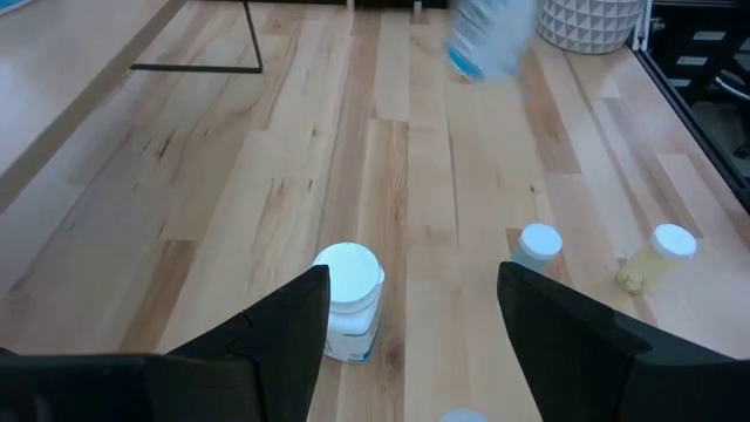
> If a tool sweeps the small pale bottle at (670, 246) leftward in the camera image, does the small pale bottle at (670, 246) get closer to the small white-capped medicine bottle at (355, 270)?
yes
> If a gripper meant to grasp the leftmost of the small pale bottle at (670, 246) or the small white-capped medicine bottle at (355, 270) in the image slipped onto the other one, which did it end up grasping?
the small pale bottle
